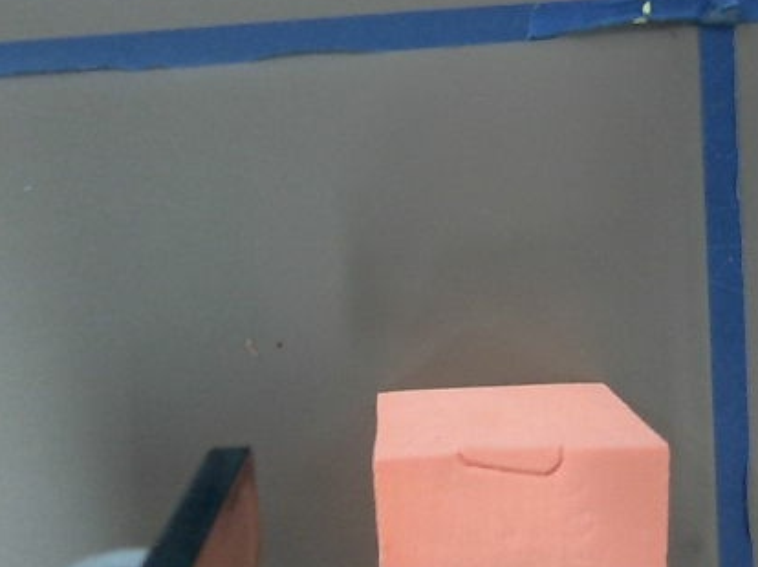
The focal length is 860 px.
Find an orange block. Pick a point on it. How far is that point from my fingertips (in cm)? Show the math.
Where the fingertips would meet: at (511, 470), depth ≈ 15.9 cm
Orange block: at (526, 494), depth ≈ 16.6 cm
Forward = object depth − fingertip depth = 16.6 − 15.9 = 0.7 cm
Right of the fingertips ≈ 0.3 cm
Down from the fingertips ≈ 0.7 cm
Total distance = √(forward² + right² + down²) = √(0.7² + 0.3² + 0.7²) = 1.0 cm
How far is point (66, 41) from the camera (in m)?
0.21
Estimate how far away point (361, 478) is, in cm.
22.7
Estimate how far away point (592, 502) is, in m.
0.17
